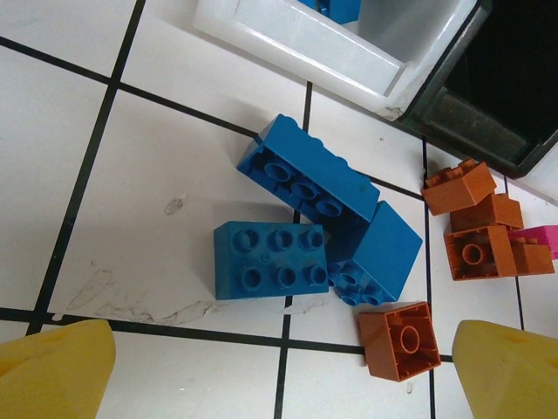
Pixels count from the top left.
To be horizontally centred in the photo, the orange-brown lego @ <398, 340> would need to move left.
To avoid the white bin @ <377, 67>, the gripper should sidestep left.
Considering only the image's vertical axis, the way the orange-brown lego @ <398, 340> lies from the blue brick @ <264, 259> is down.
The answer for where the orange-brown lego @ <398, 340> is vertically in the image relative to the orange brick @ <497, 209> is down.
